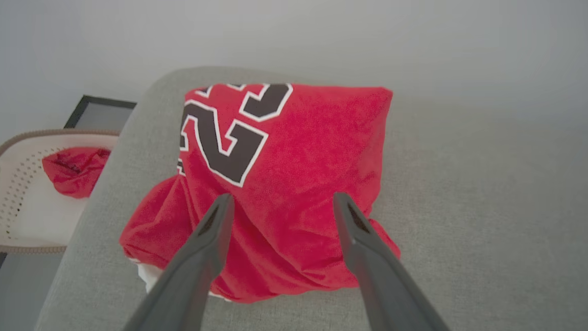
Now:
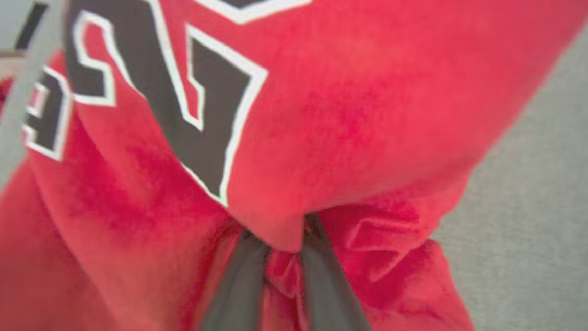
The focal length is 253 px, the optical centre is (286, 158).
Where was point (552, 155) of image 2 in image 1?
[449, 145]
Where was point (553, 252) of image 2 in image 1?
[460, 201]
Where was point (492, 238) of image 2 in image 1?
[418, 195]
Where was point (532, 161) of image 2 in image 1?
[436, 150]
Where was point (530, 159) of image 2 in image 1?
[435, 149]
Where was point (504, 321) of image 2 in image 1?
[436, 245]
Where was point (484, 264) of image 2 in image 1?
[416, 211]
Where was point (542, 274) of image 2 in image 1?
[455, 214]
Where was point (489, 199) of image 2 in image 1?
[412, 173]
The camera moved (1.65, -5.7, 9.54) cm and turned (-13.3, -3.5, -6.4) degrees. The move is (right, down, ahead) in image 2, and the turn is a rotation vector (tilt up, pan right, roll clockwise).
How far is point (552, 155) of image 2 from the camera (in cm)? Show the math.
Match in image 1: (449, 145)
Lens distortion: too large to triangulate
Estimated depth ≈ 17.9 cm
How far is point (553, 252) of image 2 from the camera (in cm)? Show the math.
Match in image 1: (460, 201)
Lens distortion: too large to triangulate
Estimated depth ≈ 15.9 cm
